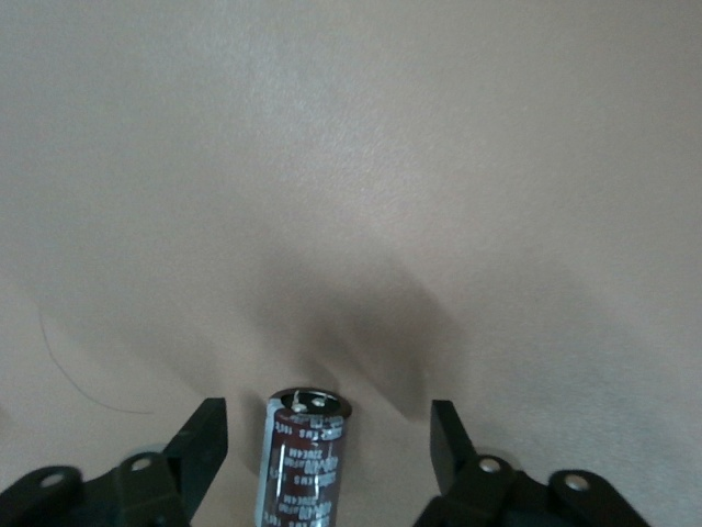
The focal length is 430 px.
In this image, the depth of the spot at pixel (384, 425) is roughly 165 millimeters.
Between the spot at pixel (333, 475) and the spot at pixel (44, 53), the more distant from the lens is the spot at pixel (44, 53).
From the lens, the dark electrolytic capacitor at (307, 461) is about 143 millimeters away.
